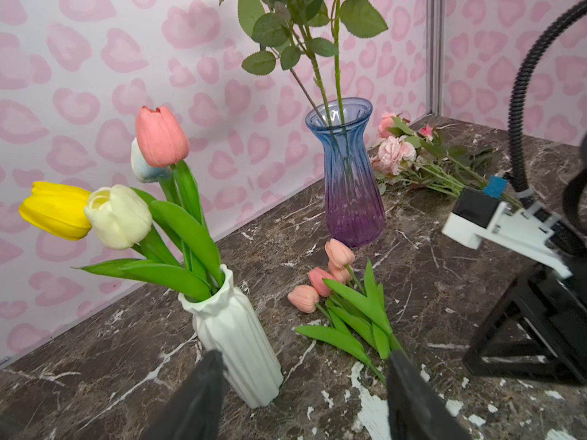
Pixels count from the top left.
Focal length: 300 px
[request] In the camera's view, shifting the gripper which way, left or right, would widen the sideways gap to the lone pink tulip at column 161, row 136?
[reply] right
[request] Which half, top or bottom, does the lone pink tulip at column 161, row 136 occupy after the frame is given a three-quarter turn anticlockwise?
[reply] top
